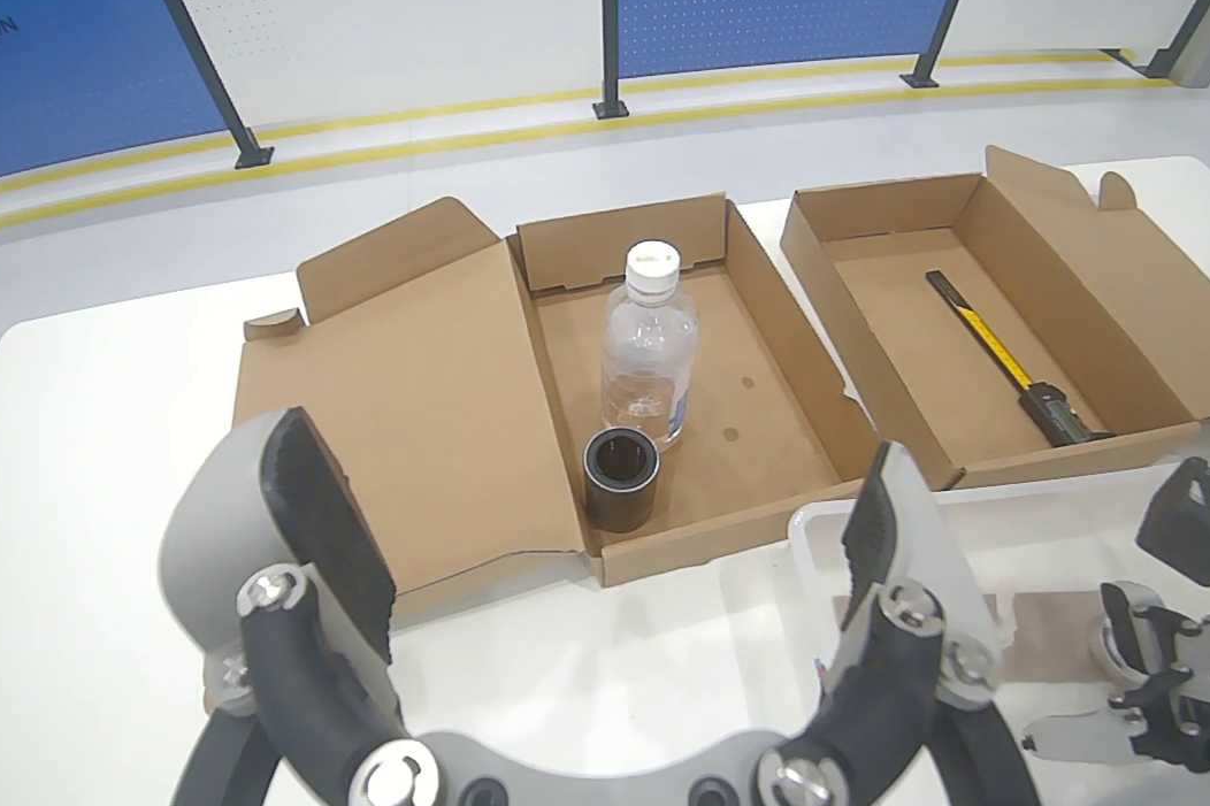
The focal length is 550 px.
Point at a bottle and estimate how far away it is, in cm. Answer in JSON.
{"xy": [648, 352], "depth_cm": 34.0}
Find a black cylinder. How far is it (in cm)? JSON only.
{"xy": [622, 461], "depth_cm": 38.3}
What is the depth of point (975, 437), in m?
0.452
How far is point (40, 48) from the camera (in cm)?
174.3
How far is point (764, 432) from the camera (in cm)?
45.8
